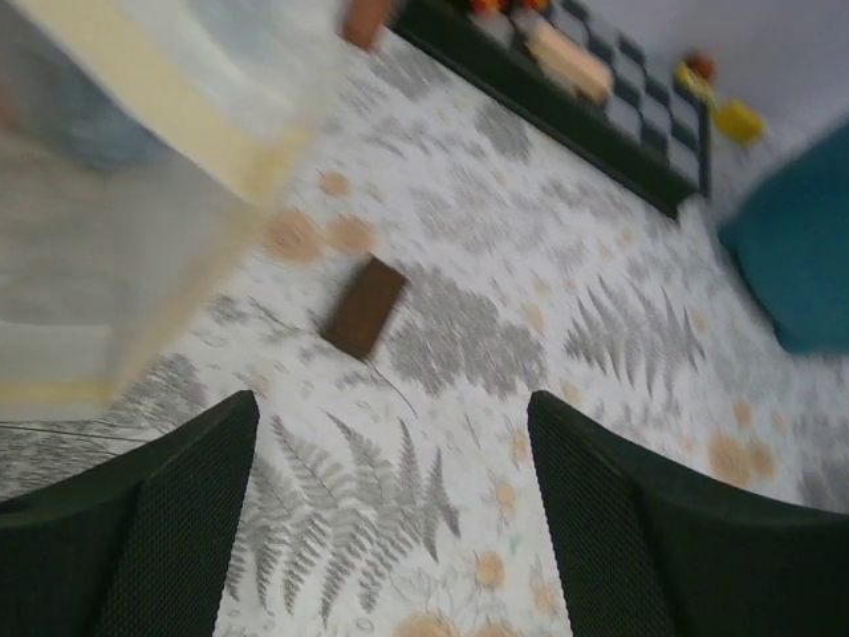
If a person carried the bag at pixel (74, 133) to the checkered board at pixel (652, 109), would they be moving it farther from the camera or closer to the camera?
=> farther
Can you tell whether the wooden block at pixel (356, 325) is farther from the camera or closer to it than the checkered board at pixel (652, 109)?
=> closer
As seen in the frame, should the bag at pixel (74, 133) be carried up or down to reach the wooden block at pixel (356, 325)?
=> down
Which vertical direction in the frame gets the checkered board at pixel (652, 109) over to the wooden block at pixel (356, 325)?
=> down
Should the checkered board at pixel (652, 109) be slid right or left to be centred horizontally, assuming the camera doesn't move?
=> left
The bag at pixel (74, 133) is the target. Which way does the checkered board at pixel (652, 109) have to move in the image to reach it, right or left?
=> left
